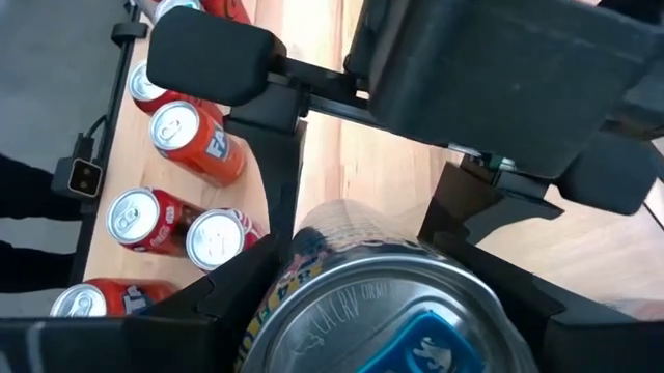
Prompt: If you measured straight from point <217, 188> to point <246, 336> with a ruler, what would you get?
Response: 15.8 inches

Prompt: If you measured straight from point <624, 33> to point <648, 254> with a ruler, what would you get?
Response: 9.9 inches

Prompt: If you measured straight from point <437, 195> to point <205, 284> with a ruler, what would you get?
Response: 5.4 inches

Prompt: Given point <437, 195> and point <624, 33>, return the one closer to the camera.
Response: Point <624, 33>

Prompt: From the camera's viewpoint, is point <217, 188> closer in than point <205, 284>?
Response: No

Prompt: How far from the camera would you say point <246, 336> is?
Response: 2.7 inches

